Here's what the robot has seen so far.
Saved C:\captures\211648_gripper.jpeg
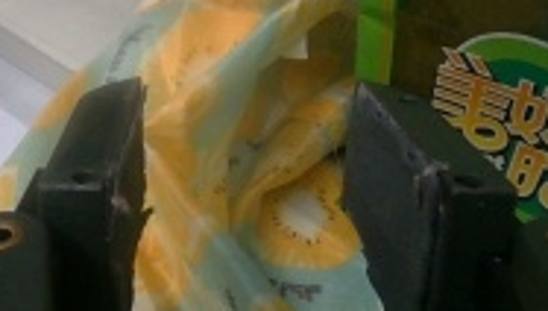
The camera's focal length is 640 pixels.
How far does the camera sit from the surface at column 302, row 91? About 20.4 centimetres from the camera.
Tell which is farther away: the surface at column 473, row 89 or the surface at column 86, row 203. Farther: the surface at column 473, row 89
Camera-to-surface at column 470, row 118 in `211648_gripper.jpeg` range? 16.2 centimetres or so.
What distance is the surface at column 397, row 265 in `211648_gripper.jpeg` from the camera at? I'd say 8.6 centimetres.
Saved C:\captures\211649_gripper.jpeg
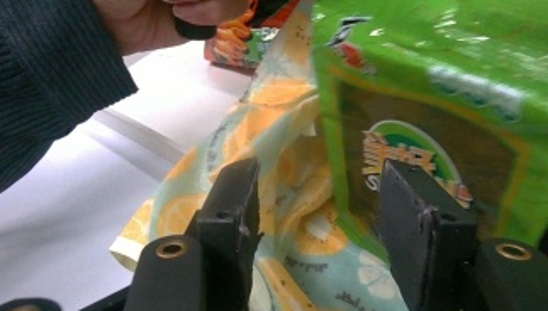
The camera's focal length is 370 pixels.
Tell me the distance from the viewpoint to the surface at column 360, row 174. Roughly 18.7 centimetres from the viewpoint.
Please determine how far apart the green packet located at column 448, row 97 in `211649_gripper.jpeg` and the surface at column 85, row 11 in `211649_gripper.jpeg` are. roughly 17.9 centimetres
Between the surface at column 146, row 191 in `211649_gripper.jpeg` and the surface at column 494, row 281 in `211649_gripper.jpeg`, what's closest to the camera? The surface at column 494, row 281 in `211649_gripper.jpeg` is in front.
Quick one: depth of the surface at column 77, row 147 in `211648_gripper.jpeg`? About 8.1 centimetres.
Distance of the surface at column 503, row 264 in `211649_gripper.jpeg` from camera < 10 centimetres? Yes
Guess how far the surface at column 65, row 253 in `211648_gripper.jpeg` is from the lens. I'd estimate 7.4 centimetres.
